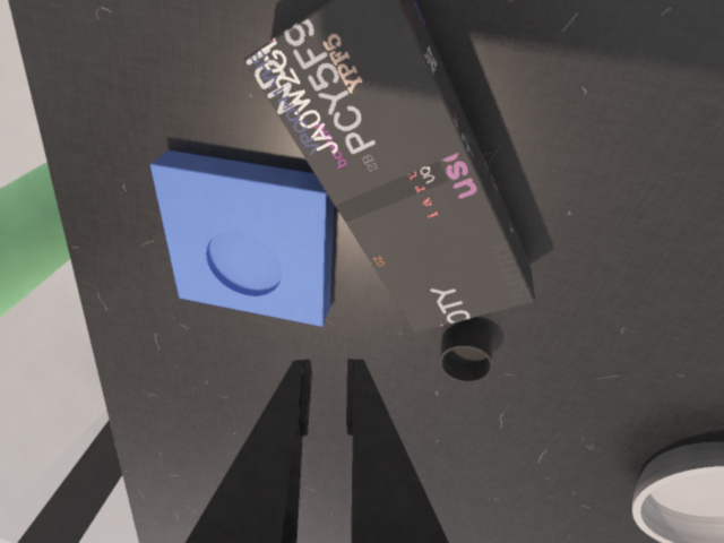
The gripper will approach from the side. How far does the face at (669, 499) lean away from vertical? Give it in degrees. 90 degrees
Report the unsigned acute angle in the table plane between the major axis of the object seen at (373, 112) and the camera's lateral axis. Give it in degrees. 60 degrees
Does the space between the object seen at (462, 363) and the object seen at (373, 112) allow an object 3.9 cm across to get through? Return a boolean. False
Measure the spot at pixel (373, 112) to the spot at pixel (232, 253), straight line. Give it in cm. 12.7 cm
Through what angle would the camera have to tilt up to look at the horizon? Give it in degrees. 51 degrees
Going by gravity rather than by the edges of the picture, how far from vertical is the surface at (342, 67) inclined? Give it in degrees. 90 degrees
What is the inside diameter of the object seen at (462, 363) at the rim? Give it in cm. 2.8 cm
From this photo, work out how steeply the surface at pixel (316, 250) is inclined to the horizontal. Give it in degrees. 0 degrees
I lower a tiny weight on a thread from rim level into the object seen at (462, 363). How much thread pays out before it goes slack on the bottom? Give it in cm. 1.4 cm
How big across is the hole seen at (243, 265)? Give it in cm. 4.5 cm
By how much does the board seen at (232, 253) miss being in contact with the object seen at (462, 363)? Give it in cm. 7.2 cm
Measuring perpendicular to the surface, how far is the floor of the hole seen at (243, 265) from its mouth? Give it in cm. 0.5 cm
